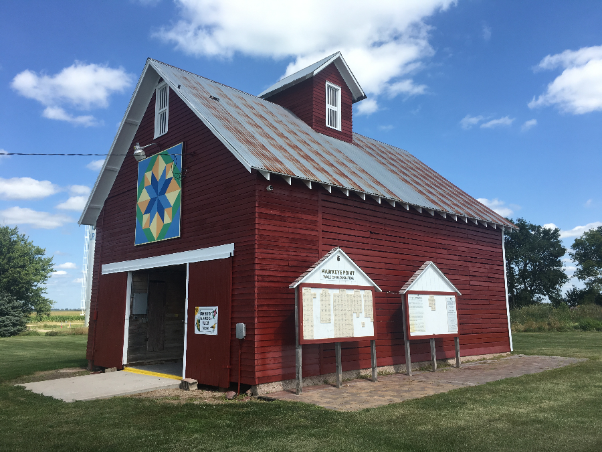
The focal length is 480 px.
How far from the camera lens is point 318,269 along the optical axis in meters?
11.3

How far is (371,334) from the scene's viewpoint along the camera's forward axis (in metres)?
12.2

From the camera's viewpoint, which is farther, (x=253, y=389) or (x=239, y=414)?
(x=253, y=389)

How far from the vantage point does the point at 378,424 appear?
775 cm

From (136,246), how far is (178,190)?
2944 mm

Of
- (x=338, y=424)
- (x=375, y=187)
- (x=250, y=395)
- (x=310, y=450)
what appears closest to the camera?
(x=310, y=450)

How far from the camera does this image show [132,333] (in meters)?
15.6

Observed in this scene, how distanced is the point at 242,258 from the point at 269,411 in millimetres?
3700

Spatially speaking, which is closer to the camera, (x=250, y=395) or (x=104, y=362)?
(x=250, y=395)

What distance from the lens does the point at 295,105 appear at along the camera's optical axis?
18.6 m

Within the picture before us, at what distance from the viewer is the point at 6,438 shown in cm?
741

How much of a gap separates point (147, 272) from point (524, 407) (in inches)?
466

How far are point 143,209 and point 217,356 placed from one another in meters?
6.06

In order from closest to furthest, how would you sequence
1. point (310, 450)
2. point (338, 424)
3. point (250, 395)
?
point (310, 450), point (338, 424), point (250, 395)

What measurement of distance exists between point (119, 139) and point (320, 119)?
733 cm

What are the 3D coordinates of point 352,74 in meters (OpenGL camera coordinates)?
(2.05, 6.06, -19.09)

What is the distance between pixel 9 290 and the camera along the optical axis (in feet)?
208

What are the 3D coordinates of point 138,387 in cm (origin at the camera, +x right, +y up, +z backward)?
(-396, -393, -1163)

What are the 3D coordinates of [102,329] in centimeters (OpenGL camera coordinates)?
(-675, -351, -1622)

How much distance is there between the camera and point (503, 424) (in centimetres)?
782

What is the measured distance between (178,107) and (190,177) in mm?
2409

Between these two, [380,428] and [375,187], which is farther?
[375,187]

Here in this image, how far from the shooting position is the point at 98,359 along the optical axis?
1611cm
